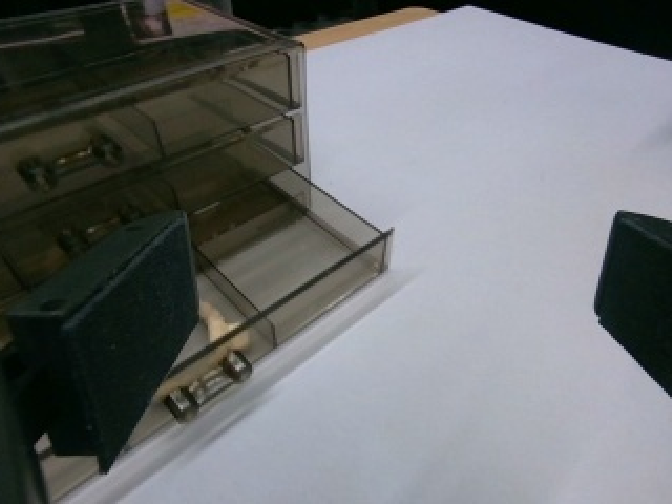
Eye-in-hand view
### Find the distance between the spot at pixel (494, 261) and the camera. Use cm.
26.3

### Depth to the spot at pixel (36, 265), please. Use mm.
196

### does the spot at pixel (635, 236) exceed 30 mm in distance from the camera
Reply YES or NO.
YES.

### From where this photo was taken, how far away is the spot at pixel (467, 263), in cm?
26.3

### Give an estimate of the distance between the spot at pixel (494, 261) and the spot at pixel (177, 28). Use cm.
23.4

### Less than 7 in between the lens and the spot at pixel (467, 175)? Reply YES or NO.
NO.

